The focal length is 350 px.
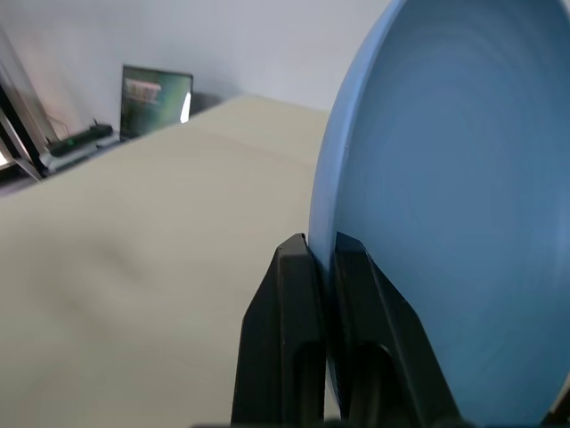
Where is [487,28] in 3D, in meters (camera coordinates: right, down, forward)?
(0.078, -0.070, 0.131)

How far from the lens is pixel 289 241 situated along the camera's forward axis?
0.275 ft

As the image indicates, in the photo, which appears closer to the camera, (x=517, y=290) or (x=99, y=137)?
(x=517, y=290)

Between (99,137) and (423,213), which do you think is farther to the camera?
(99,137)

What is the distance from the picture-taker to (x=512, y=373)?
160mm

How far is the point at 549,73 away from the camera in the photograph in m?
0.149

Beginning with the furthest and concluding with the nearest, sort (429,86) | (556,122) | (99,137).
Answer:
(99,137)
(556,122)
(429,86)

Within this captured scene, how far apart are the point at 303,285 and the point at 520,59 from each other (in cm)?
14.4

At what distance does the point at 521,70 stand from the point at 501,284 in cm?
9.9

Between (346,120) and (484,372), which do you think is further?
(484,372)

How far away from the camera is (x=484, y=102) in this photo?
14.4 centimetres

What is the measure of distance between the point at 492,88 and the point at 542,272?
0.097 metres

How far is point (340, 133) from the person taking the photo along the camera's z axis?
2.96 inches

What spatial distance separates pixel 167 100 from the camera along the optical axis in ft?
2.881

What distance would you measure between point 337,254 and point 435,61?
8.8 cm

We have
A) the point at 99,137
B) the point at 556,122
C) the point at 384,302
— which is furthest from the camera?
the point at 99,137

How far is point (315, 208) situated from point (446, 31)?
0.292 feet

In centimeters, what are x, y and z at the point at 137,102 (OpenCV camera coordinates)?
(-38.3, -30.4, 93.7)

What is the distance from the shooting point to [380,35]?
8.0 centimetres

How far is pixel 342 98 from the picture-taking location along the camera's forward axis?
0.081 meters

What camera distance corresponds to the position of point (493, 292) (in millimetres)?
169

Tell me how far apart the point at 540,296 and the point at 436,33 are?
139 millimetres

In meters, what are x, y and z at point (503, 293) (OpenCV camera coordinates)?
(0.110, 0.038, 0.171)
